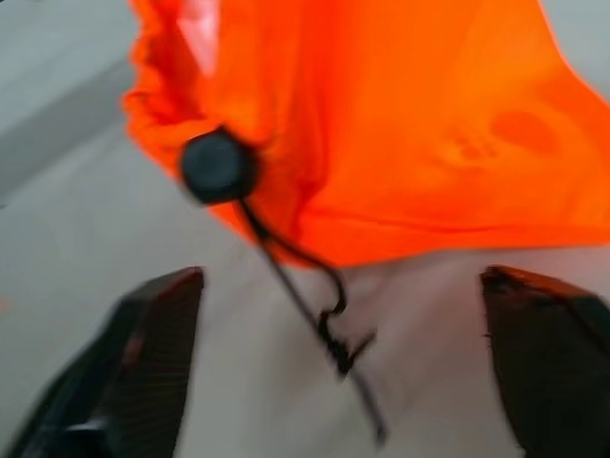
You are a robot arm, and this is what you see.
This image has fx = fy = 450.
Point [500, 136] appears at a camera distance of 0.155 m.
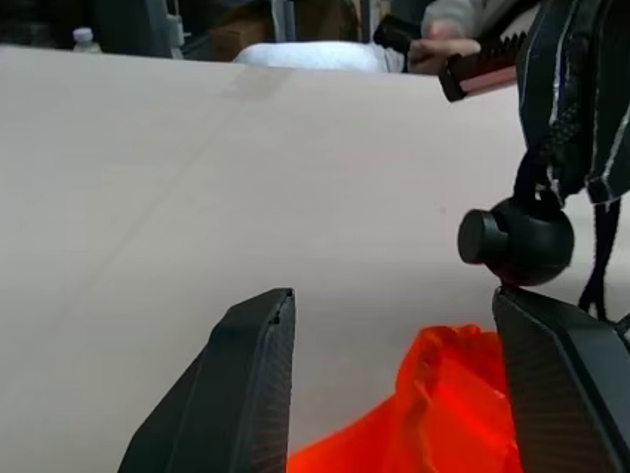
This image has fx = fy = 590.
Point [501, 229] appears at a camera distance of 0.127 m.
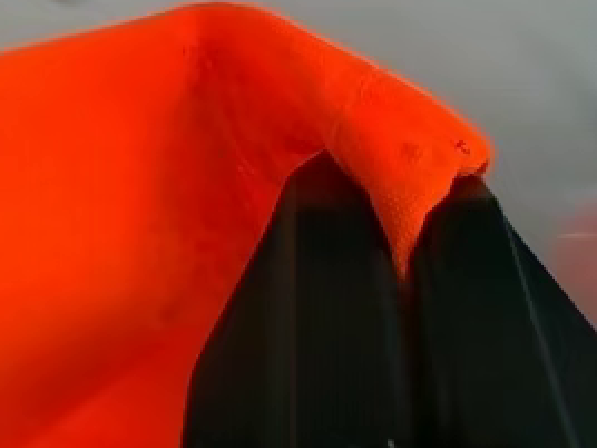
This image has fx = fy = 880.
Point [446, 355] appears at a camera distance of 0.064 m.
